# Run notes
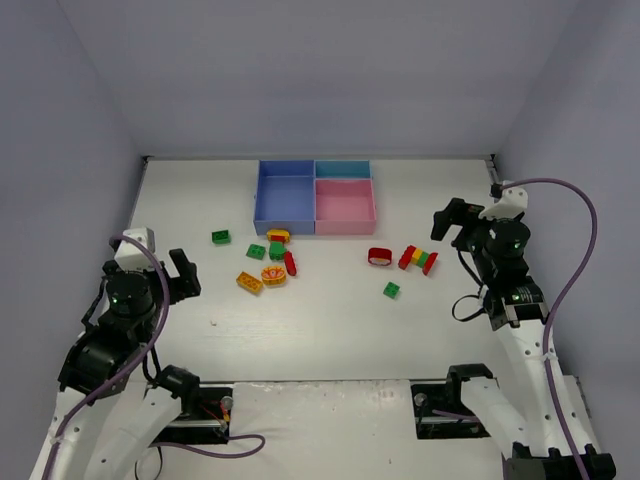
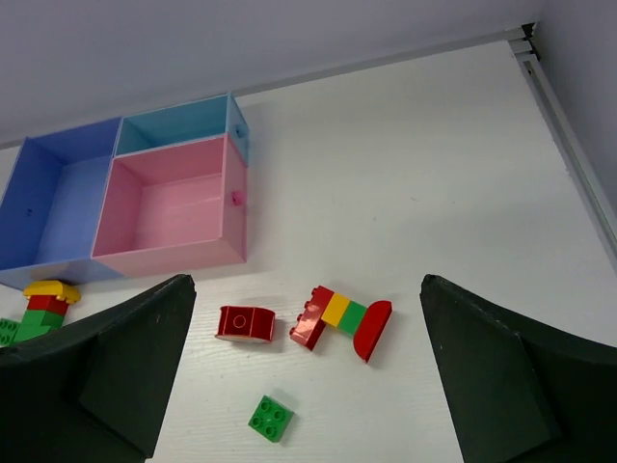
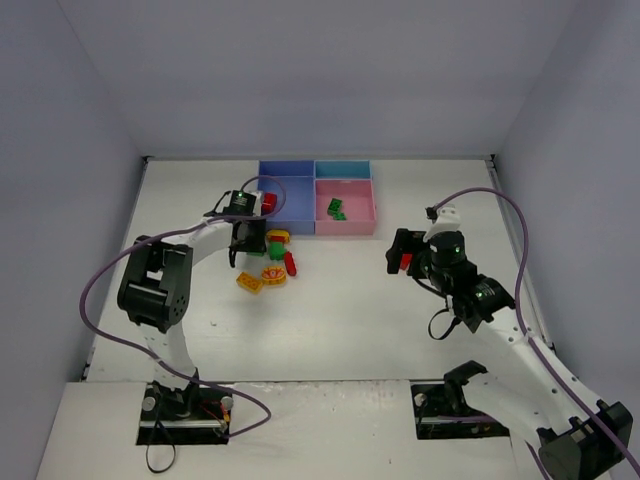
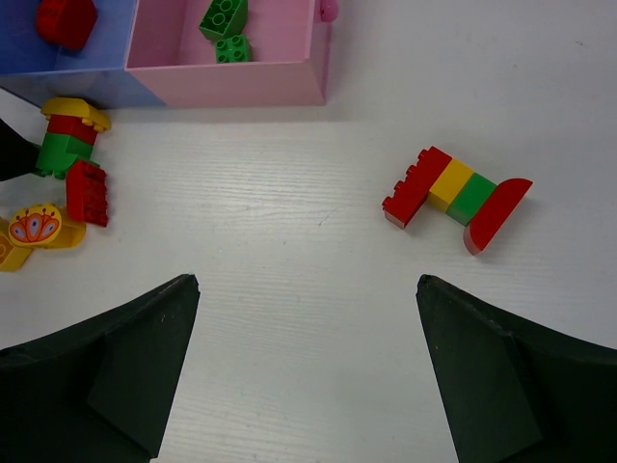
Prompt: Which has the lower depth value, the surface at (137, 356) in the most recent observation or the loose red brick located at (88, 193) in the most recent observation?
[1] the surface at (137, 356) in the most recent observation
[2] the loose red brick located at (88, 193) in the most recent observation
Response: 1

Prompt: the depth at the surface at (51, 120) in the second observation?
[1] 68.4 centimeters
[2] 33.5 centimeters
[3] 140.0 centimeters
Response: 1

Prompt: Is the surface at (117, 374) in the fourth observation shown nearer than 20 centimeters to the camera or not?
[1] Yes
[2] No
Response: 1

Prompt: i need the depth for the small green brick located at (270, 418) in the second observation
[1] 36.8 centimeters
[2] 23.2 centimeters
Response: 1

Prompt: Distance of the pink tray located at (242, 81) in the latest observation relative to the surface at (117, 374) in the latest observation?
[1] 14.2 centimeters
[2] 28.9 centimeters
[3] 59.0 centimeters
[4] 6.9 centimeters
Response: 2

